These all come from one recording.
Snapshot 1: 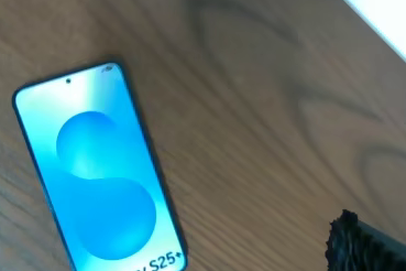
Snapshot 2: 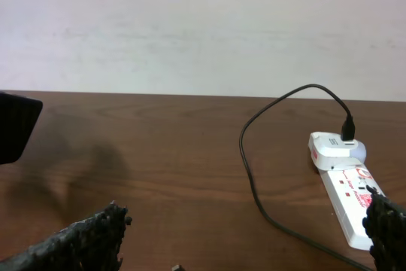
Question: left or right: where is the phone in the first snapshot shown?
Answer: left

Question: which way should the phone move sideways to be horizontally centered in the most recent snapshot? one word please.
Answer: right

